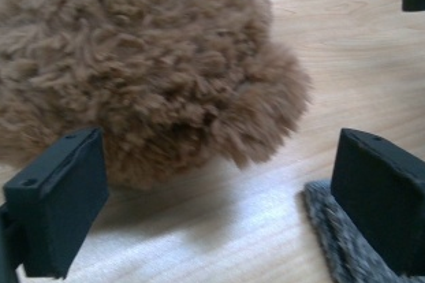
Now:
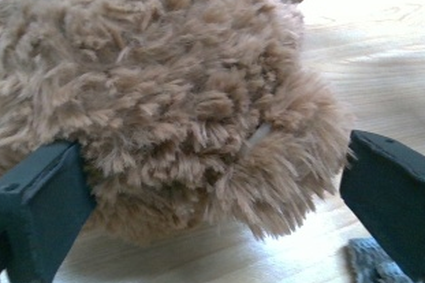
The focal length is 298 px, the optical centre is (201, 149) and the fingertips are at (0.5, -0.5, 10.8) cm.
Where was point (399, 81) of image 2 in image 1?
[348, 64]
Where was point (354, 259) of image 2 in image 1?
[308, 197]
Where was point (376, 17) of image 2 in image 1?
[329, 11]
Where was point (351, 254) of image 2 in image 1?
[306, 194]
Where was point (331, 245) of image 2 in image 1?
[291, 190]
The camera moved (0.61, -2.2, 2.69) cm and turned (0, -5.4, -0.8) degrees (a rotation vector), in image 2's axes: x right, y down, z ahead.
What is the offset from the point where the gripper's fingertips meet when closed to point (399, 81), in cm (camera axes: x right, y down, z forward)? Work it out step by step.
Match in image 1: (348, 64)
Lens distortion: small
Corrected for the turn = (348, 64) rotated by (0, 5.4, 0.8) degrees = (386, 62)
Parallax in y = 62 - 81 = -19 px
Pixels from centre = 62 - 149 = -87 px
Depth = (focal length * move down - pixels from centre * move ahead) / parallax = (298 * (-2.2) - (-87) * 2.69) / (-19) = (-655.6 - (-234.03)) / (-19) = -421.57 / (-19) = 22.2 cm
Right of the camera ~ 15.0 cm
Down from the camera ~ -5.1 cm
From the fingertips = (right, down, depth) - fingertips = (15.0, -5.1, 22.2) - (0.5, -0.5, 10.8) = (14.5, -4.6, 11.4) cm
Between the fingers? no
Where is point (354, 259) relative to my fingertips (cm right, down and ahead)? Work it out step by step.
Match in image 1: (308, 197)
Lens distortion: small
Corrected for the turn = (308, 197) rotated by (0, 5.4, 0.8) degrees = (340, 201)
Parallax in y = 201 - 259 = -58 px
Pixels from centre = 201 - 149 = 52 px
Depth = (focal length * move down - pixels from centre * move ahead) / parallax = (298 * (-2.2) - 52 * 2.69) / (-58) = (-655.6 - 139.88) / (-58) = -795.48 / (-58) = 13.7 cm
Right of the camera = (x - centre x) * depth / focal length = (354 - 201) * 13.7 / 298 = 7.0 cm
Down from the camera = (y - centre y) * depth / focal length = (259 - 149) * 13.7 / 298 = 5.1 cm
From the fingertips = (right, down, depth) - fingertips = (7.0, 5.1, 13.7) - (0.5, -0.5, 10.8) = (6.5, 5.6, 2.9) cm
Between the fingers? no
